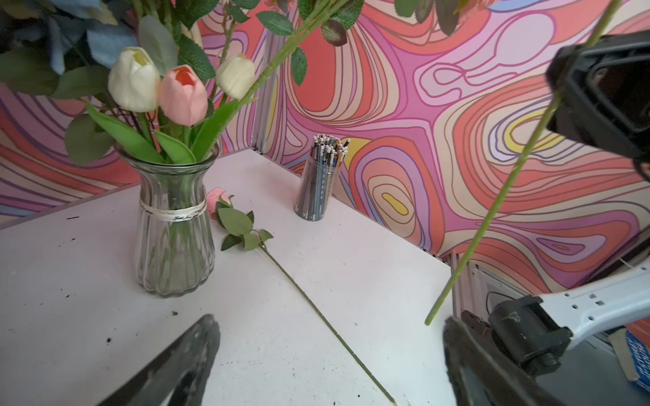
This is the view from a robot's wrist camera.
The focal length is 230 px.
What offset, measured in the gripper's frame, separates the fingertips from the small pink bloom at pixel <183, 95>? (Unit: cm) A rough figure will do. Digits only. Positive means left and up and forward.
10, 8, 12
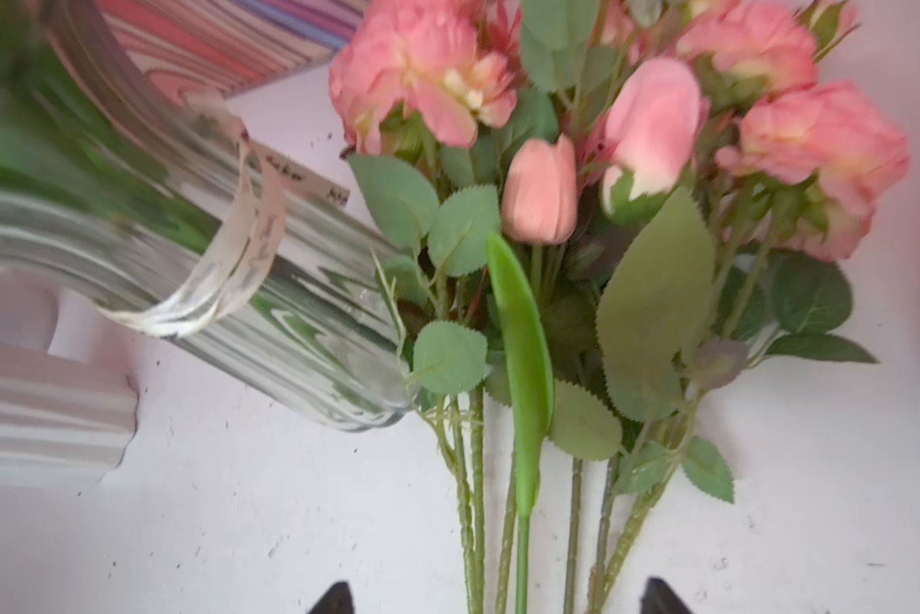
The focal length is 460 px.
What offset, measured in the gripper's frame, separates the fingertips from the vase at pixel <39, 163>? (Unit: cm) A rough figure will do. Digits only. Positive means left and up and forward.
10, 8, 5
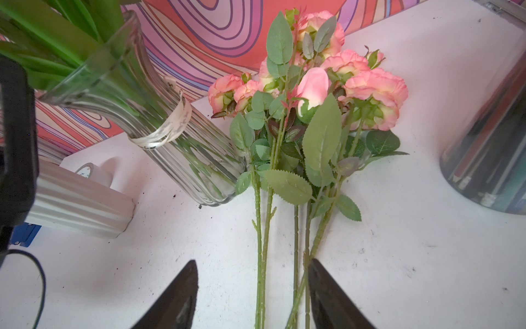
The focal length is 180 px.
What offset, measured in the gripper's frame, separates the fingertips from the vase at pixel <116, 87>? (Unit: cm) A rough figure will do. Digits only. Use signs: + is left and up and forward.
11, 7, 9
